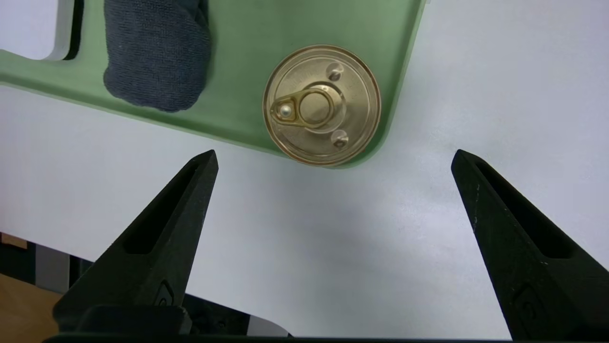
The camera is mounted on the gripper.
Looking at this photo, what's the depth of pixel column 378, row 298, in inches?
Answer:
9.1 in
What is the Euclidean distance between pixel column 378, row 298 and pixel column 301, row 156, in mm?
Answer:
126 mm
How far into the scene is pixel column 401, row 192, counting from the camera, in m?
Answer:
0.214 m
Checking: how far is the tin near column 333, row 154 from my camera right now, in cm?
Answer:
18.2 cm
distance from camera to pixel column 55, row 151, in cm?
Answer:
25.5 cm
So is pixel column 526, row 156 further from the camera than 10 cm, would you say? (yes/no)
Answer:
yes
